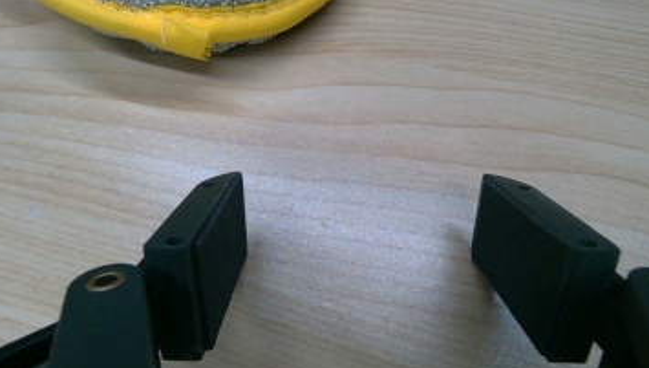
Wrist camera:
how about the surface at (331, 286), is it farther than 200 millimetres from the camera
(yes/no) no
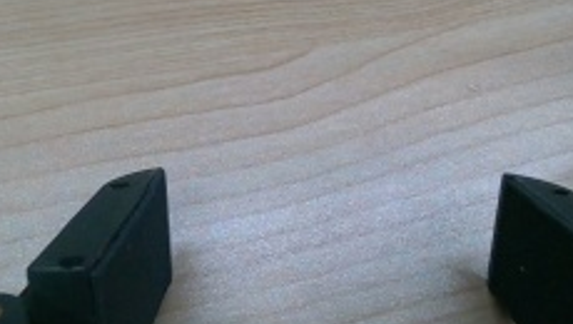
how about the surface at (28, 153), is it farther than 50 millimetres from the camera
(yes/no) yes
